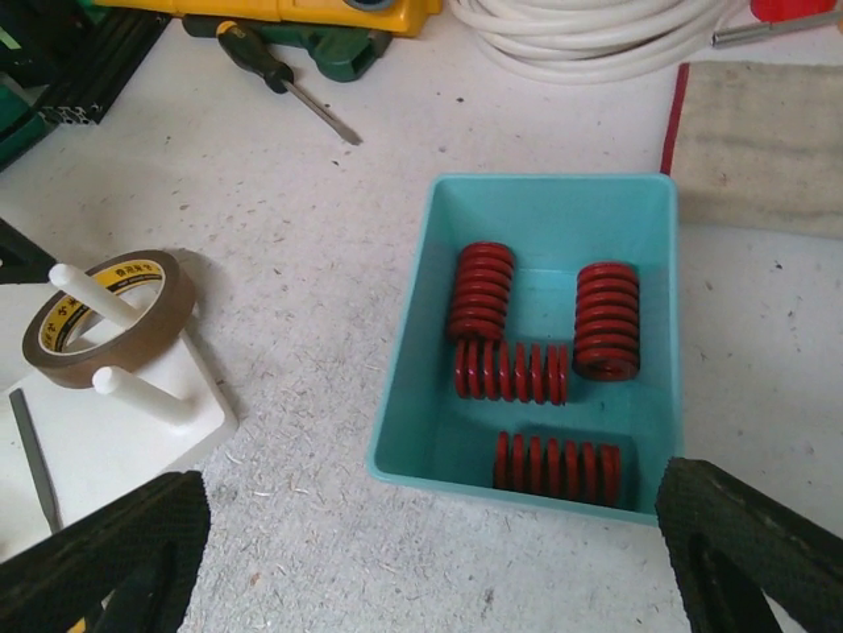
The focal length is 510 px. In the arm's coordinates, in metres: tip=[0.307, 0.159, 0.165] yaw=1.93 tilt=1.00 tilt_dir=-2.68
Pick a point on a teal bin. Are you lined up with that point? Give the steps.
Teal bin: at (560, 223)
Where the gripper would land if lowered vertically: (485, 558)
Error right in the picture: about 0.048 m
Error up in the picture: about 0.145 m
Picture right, in the arm's axes = (cos(yaw), sin(yaw)) = (cos(1.93), sin(1.93)) = (-0.352, 0.936)
Picture up, in the arm's axes = (-sin(yaw), cos(yaw)) = (-0.936, -0.352)
Move = error right * picture right + error up * picture up = 0.048 * (-0.352, 0.936) + 0.145 * (-0.936, -0.352) = (-0.153, -0.006) m
Target = tip + move = (0.307, 0.159) + (-0.153, -0.006) = (0.154, 0.153) m
Distance to move = sqrt((-0.153)^2 + (-0.006)^2) = 0.153 m
Lined up (within 0.02 m)? 0.153 >= 0.02, so no
